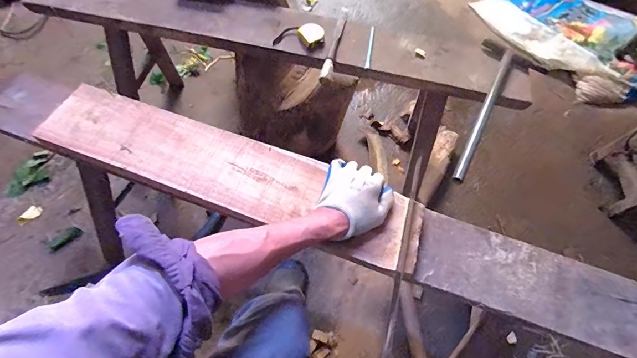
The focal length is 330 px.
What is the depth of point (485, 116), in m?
0.703
